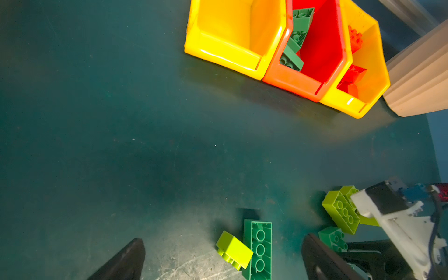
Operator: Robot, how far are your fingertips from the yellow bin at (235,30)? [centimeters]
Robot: 30 cm away.
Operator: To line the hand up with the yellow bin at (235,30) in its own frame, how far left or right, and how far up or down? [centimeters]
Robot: It's 2 cm to the right and 13 cm up in the gripper's frame.
